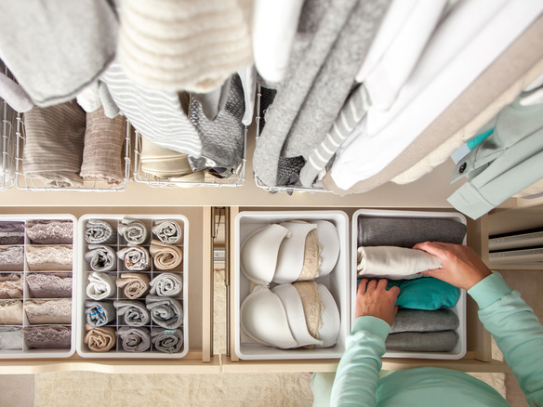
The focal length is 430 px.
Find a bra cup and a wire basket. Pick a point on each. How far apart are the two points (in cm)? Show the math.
Bra cup: pixel (266, 320), depth ≈ 94.4 cm
Wire basket: pixel (86, 184), depth ≈ 97.6 cm
Difference in the image plane ≈ 50.4 cm
Depth difference = 97.6 - 94.4 = 3.2 cm
Distance = √(difference in the image plane² + depth difference²) = √(50.4² + 3.2²) = 50.5 cm
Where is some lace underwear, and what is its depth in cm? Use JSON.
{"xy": [0, 258], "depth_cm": 101.7}
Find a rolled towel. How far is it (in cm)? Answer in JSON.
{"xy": [394, 262], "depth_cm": 90.7}
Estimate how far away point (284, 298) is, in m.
0.964
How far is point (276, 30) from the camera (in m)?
0.426
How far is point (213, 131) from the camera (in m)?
0.718
